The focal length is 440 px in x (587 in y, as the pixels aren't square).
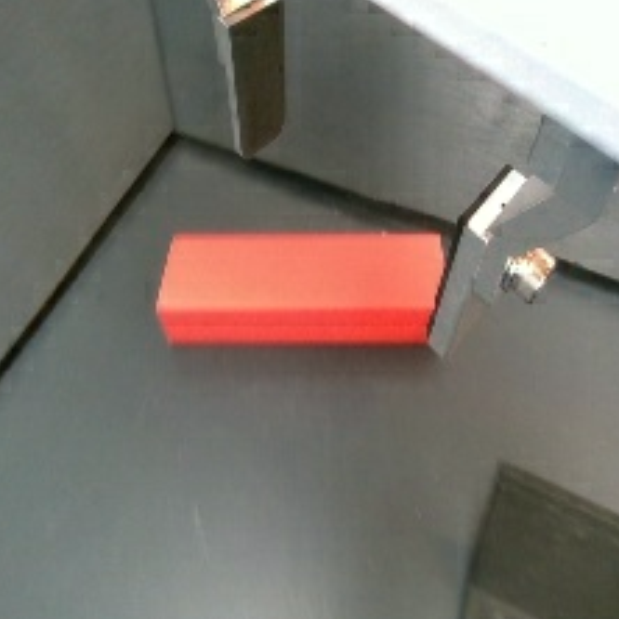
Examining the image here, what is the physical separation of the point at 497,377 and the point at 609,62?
0.606 ft

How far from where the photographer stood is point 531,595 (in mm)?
167

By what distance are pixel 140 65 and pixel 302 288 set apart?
7.33 inches

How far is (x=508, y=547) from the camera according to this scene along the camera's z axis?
167 mm

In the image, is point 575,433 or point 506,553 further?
point 575,433

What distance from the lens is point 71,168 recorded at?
10.56 inches

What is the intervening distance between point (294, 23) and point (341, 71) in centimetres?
4.1

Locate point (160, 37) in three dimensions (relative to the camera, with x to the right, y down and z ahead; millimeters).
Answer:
(-109, -149, 317)

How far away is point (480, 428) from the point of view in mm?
212

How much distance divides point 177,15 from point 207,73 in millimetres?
40

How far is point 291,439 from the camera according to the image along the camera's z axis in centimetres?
21.5

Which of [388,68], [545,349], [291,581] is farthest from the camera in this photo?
[388,68]

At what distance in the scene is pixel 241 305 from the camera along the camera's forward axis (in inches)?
8.74

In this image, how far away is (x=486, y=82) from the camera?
251 millimetres

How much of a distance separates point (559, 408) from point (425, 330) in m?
0.072

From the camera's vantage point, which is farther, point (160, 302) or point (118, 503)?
point (160, 302)

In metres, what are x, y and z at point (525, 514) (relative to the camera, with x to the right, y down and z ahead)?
(0.082, 0.058, 0.163)

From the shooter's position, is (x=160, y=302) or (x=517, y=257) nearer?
(x=517, y=257)

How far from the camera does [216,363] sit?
0.236m

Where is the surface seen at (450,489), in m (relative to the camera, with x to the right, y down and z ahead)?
(0.065, 0.062, 0.199)

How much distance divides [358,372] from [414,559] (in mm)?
73

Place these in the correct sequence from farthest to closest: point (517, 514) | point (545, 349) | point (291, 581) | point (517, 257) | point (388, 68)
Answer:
point (388, 68), point (545, 349), point (291, 581), point (517, 514), point (517, 257)

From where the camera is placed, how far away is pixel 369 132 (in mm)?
274
